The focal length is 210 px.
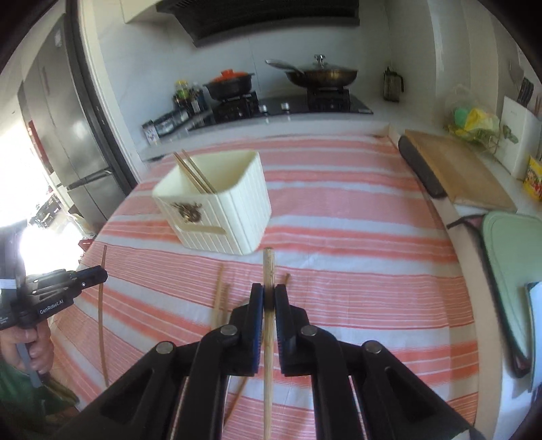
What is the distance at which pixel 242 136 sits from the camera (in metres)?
0.66

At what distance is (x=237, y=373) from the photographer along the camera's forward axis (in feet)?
0.22

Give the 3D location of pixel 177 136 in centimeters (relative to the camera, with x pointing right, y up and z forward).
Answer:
(-38.0, 41.4, 75.4)

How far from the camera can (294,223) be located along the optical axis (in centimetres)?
35.4

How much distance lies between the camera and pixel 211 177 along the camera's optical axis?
36.5 centimetres

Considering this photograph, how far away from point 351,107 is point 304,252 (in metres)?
0.68

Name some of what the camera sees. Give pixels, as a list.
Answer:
- fridge (61, 129)
- green mat (515, 257)
- wooden cutting board (461, 173)

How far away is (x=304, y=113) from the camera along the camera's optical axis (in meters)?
0.65

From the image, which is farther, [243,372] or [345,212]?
[345,212]

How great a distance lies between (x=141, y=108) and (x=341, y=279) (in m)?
1.06

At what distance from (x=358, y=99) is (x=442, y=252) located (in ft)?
2.74

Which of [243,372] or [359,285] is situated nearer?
[243,372]

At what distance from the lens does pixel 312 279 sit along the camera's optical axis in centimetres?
27.8

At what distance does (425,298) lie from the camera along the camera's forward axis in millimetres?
215

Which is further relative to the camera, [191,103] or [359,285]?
[191,103]

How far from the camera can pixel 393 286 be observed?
24.2 cm

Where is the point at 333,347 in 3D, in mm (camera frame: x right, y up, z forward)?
(25, -44, 69)

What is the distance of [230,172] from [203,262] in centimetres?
16.2
